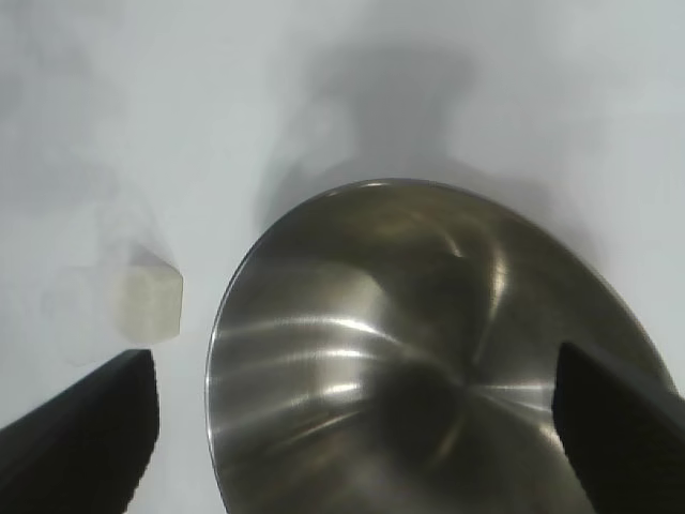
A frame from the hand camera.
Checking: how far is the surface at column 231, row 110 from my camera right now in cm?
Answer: Close to 38.3 cm.
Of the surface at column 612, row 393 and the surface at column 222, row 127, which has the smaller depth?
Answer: The surface at column 612, row 393, it seems.
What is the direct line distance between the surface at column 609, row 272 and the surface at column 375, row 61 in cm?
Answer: They're about 17.6 cm apart.
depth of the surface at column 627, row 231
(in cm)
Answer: Around 26.9 cm.
